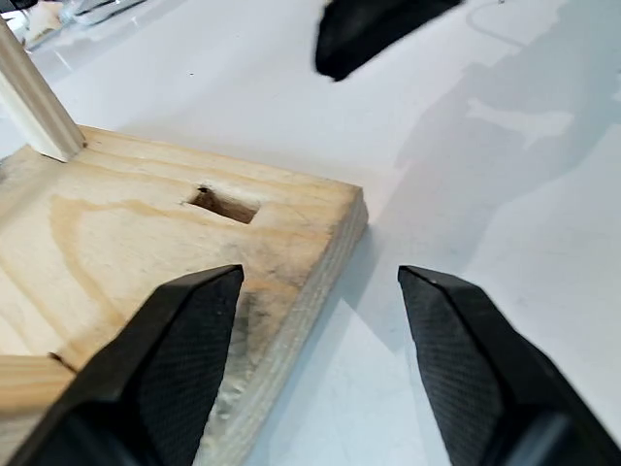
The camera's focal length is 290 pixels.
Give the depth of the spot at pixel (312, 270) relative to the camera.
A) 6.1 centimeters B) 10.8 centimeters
B)
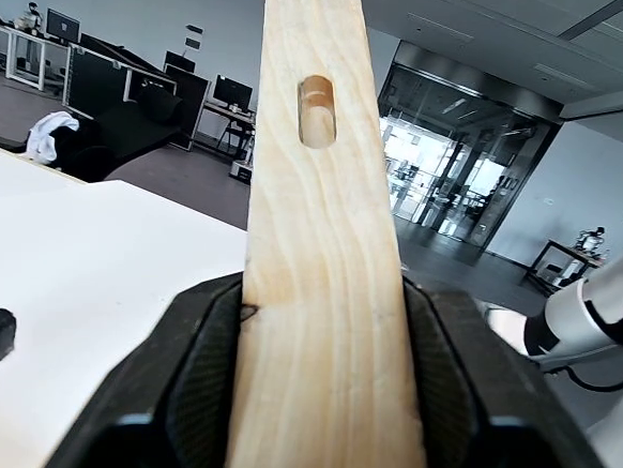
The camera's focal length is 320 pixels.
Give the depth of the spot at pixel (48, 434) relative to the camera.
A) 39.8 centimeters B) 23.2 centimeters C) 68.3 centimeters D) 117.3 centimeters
B)
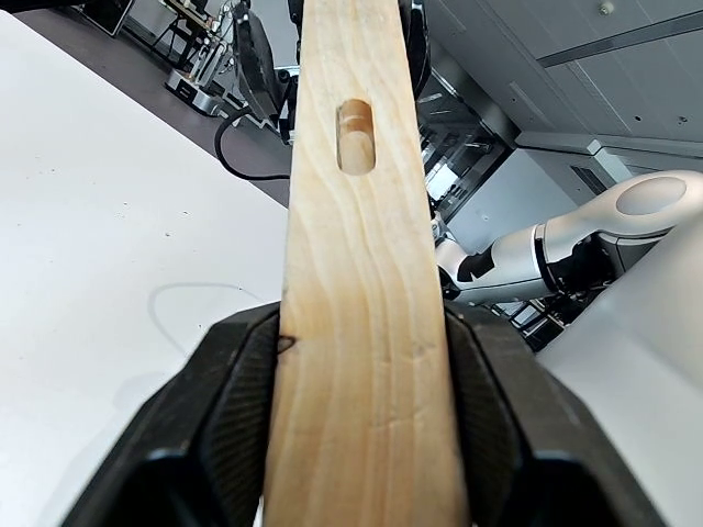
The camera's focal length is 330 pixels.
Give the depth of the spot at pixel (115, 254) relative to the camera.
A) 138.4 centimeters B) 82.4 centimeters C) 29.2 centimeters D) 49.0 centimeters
C)
